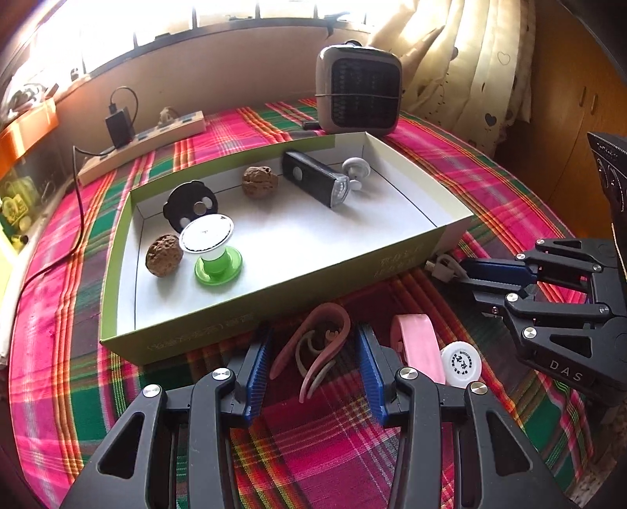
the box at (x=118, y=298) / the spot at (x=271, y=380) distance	4.1 inches
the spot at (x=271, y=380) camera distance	4.5 inches
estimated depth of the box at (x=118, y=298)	4.3 inches
